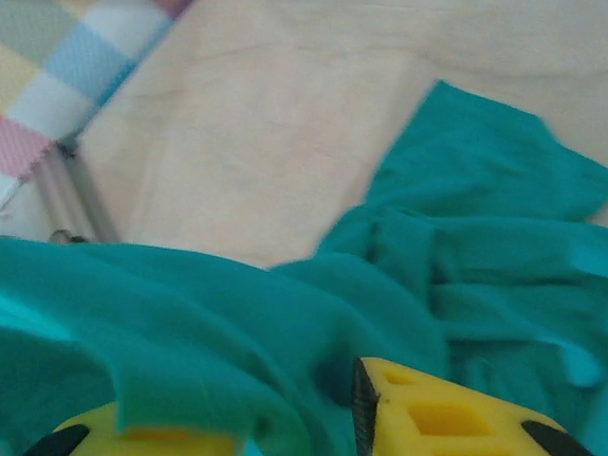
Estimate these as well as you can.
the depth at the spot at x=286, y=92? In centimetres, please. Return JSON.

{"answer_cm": 43.0}

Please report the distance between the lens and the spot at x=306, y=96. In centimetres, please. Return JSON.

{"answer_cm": 41.5}

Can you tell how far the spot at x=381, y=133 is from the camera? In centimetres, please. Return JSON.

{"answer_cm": 36.1}

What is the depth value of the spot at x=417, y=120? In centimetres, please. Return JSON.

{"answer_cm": 34.3}

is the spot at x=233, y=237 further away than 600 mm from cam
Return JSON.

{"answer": false}

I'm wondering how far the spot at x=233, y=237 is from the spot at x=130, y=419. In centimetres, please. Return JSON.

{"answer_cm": 34.6}

